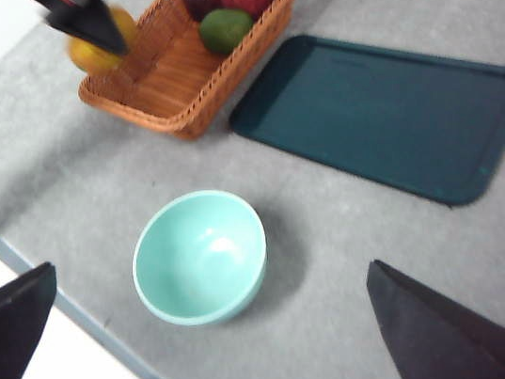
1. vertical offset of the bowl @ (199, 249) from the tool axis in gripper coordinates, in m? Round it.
0.15 down
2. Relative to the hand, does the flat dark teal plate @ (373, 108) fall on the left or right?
right
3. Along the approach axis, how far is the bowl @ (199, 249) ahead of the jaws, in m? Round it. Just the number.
0.26
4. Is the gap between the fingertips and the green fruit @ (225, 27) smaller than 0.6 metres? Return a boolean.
true
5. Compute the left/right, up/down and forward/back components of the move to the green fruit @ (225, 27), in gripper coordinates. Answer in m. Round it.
0.02 right, 0.05 up and 0.44 forward
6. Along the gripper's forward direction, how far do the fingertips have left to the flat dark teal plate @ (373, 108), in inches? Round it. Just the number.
13
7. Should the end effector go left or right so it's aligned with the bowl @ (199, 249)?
left
